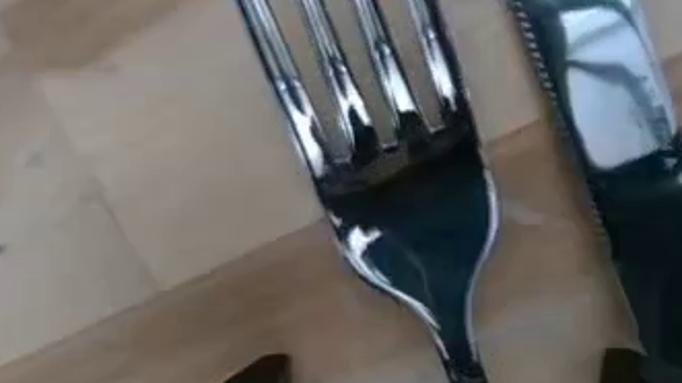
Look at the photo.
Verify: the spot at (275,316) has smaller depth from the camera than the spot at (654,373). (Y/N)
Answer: N
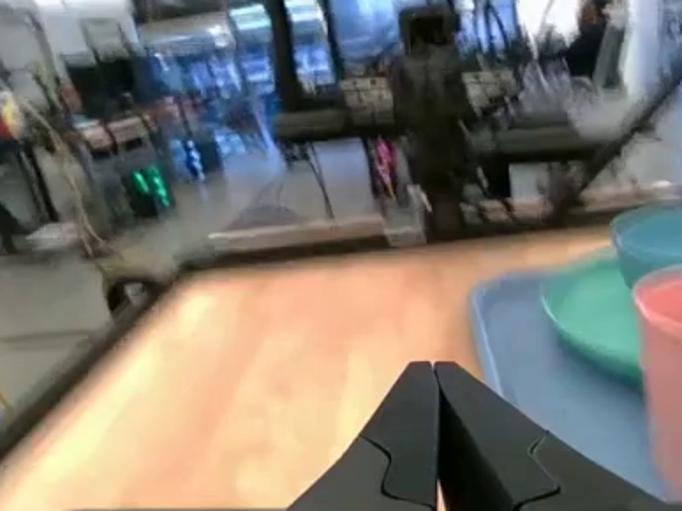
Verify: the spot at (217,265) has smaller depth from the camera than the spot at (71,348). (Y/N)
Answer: Y
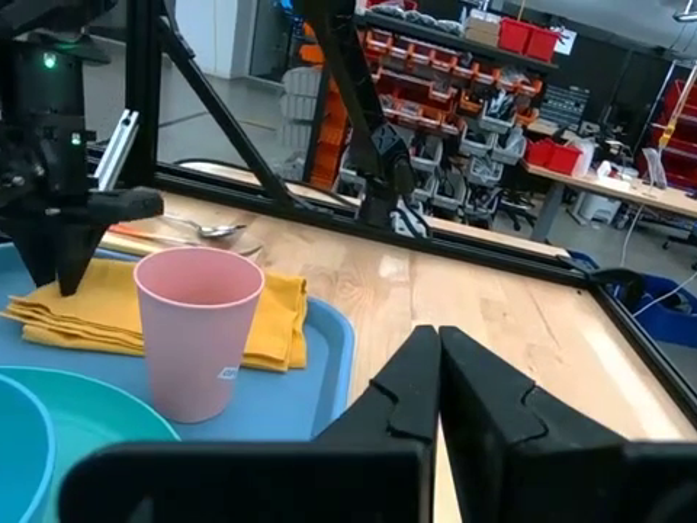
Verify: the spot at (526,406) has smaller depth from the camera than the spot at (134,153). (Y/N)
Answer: Y
